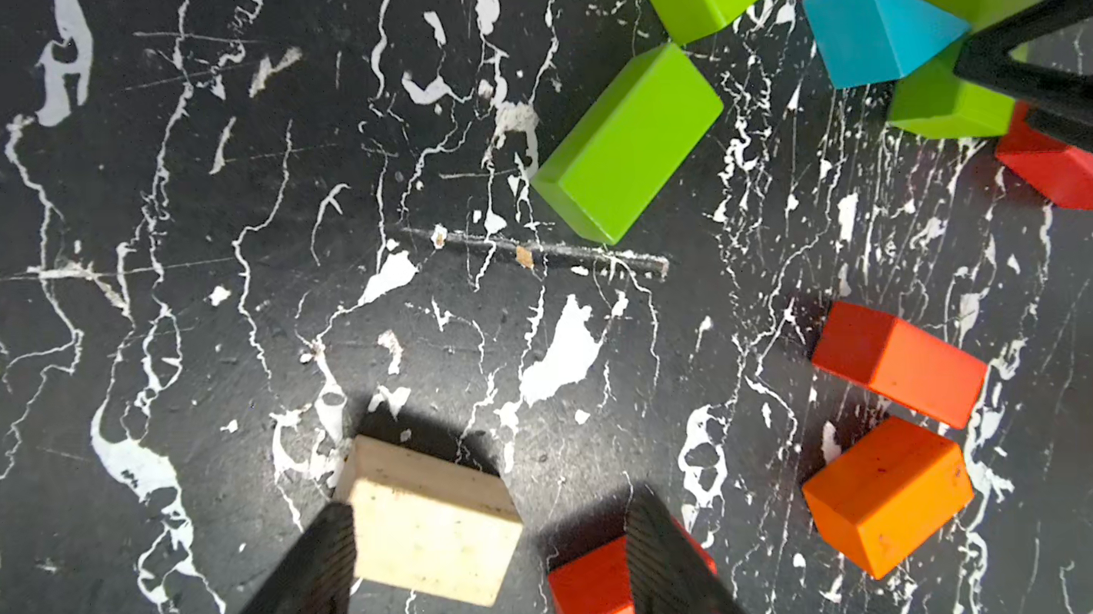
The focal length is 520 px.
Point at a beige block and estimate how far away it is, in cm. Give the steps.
Position in the image: (436, 513)
Endpoints: (336, 499), (512, 552)
Apparent span = √((512 - 336)² + (552 - 499)²) = 184 px
True span ≈ 6.0 cm
Distance = focal length · true span / apparent span = 520 · 6.0 / 184 = 17.0 cm
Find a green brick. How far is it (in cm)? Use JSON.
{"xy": [944, 107], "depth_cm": 20.1}
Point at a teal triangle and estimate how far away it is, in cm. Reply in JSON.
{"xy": [923, 27], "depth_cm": 19.3}
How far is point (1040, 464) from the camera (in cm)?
27.8
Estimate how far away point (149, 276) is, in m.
0.163
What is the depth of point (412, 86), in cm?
17.7
